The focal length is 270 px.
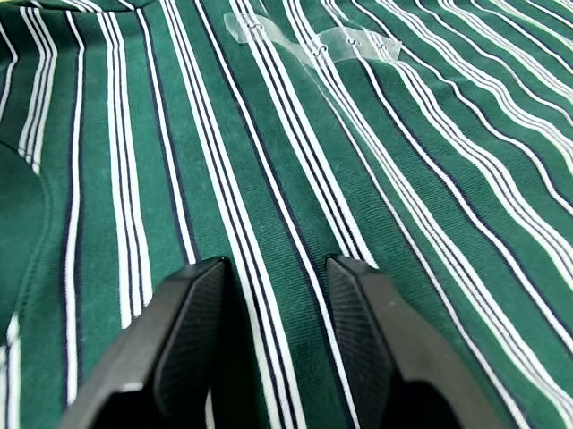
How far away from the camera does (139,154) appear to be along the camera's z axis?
12.3 centimetres

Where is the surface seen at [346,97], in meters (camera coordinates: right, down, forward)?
(0.034, -0.076, 0.154)

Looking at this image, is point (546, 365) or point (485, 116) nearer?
point (546, 365)

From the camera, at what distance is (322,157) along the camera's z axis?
0.393 feet

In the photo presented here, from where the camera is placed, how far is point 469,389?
53 millimetres

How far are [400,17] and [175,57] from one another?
0.526 ft

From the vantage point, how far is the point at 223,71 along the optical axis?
14.9 cm

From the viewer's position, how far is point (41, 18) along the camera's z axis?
16.0cm

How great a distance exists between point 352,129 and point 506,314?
0.324 ft

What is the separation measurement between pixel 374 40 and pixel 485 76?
2.82 inches

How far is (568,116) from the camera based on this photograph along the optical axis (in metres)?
0.14

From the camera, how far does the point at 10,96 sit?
0.14 m

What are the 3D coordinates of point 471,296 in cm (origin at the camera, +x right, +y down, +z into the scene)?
(6.6, 2.3, 9.7)

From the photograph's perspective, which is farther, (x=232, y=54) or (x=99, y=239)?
(x=232, y=54)

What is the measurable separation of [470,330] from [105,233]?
135 mm

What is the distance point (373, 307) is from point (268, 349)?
4.0 centimetres

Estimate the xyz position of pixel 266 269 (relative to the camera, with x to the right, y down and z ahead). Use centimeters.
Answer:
(-0.7, 1.4, 9.8)

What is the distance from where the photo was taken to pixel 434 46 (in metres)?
0.18

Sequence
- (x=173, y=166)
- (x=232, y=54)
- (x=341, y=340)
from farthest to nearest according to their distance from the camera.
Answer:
(x=232, y=54) > (x=173, y=166) > (x=341, y=340)

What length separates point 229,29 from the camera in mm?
167

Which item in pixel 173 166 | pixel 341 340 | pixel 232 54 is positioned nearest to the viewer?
pixel 341 340

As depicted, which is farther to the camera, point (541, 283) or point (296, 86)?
point (296, 86)

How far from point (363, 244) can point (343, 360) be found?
0.04 meters
